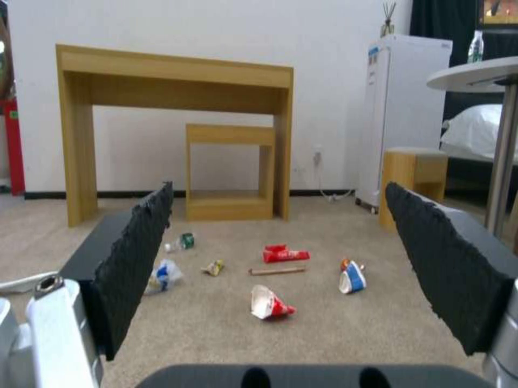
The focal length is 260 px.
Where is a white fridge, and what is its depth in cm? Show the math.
Position in the image: (402, 108)
Opposite edges: (363, 120), (440, 129)
Apparent size = √((440 - 363)² + (129 - 120)²) = 78 px
Physical size ≈ 60.7 cm
Depth = focal length · physical size / apparent size = 260 · 60.7 / 78 = 202.3 cm
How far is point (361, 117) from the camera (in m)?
2.568
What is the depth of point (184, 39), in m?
2.132
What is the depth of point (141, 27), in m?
2.052
